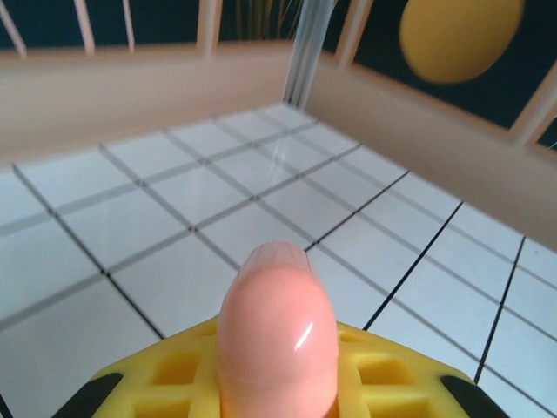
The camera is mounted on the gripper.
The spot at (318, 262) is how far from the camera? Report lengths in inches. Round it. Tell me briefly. The spot at (318, 262) appears at a camera distance of 15 inches.
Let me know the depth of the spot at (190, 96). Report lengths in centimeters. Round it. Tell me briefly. The camera is separated from the spot at (190, 96) by 57 centimeters.
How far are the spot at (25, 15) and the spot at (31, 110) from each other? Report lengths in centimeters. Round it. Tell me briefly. A string stretched from the spot at (25, 15) to the spot at (31, 110) would measure 10 centimeters.
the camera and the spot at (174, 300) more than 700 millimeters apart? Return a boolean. false
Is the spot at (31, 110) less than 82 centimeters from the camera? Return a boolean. true
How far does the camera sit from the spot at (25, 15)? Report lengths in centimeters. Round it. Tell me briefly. The camera sees the spot at (25, 15) at a depth of 35 centimeters.
